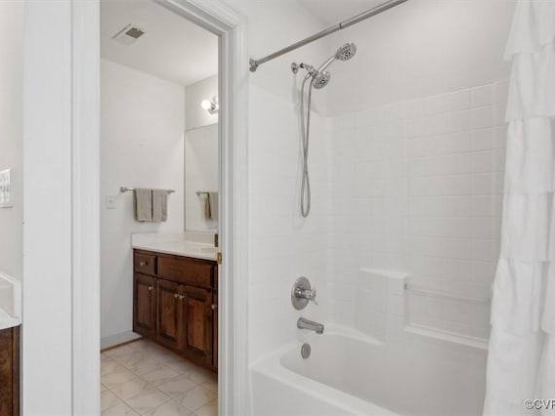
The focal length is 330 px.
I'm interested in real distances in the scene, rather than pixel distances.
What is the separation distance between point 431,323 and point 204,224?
2145 millimetres

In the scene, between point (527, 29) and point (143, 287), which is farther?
point (143, 287)

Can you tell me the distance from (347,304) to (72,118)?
1.73 m

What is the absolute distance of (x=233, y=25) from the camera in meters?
1.54

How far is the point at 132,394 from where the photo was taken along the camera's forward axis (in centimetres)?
217

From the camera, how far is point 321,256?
82.8 inches

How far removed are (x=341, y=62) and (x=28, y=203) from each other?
188 centimetres

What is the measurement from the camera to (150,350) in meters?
2.86

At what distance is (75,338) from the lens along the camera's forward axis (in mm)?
1043

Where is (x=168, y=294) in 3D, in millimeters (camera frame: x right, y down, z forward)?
(-859, 681, 2624)

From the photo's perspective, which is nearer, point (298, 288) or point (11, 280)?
point (11, 280)

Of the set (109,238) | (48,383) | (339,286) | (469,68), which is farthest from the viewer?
(109,238)

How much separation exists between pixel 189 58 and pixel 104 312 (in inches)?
91.0

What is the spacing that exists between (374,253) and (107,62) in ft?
9.07

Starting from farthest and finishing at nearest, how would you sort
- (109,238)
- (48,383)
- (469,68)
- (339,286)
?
(109,238) → (339,286) → (469,68) → (48,383)

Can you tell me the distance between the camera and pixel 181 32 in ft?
8.09

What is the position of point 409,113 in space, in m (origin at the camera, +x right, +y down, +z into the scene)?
(0.73, -0.52, 1.86)

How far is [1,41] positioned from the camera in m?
1.13

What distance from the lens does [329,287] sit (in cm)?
215

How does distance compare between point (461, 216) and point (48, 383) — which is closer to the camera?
point (48, 383)

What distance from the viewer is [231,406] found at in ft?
5.17

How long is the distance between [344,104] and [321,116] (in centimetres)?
16

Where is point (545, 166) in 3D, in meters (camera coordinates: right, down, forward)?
(0.83, -0.13, 1.04)
